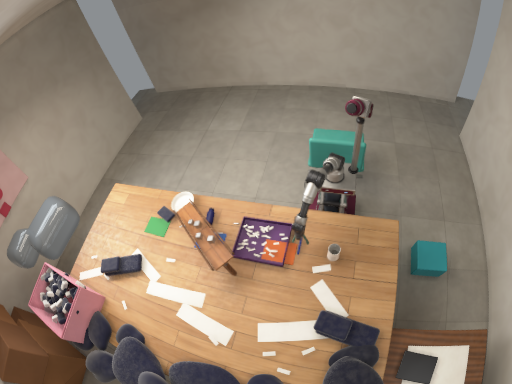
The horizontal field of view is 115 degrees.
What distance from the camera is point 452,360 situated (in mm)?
1201

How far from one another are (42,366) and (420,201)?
476.4 centimetres

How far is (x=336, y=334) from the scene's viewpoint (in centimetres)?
142.3

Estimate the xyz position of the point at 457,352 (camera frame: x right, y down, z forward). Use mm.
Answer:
(1533, 1221, 1221)

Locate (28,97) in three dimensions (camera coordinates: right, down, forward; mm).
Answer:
(-3256, -1353, 2420)

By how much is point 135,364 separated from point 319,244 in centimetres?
173.7

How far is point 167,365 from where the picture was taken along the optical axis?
5.117ft

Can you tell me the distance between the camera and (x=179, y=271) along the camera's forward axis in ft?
6.601

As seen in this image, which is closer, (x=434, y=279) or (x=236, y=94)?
(x=434, y=279)

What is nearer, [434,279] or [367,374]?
[367,374]

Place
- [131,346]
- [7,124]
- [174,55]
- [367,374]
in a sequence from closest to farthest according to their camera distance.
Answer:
[367,374] → [131,346] → [7,124] → [174,55]

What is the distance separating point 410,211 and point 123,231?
10.591 ft

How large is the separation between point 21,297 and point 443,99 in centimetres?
785.7

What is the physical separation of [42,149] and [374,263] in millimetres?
4412

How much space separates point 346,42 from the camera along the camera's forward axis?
11.256 ft

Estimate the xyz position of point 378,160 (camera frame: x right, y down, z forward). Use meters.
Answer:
(1.651, -0.424, 3.137)

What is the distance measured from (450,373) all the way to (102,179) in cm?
541.1

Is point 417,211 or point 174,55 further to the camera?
point 174,55

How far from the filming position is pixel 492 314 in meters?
1.635

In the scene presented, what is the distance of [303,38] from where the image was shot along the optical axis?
3.602 meters

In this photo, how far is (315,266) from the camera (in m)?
1.822

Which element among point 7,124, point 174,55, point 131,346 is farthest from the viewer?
point 174,55

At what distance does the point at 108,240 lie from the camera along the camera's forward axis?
7.683 ft
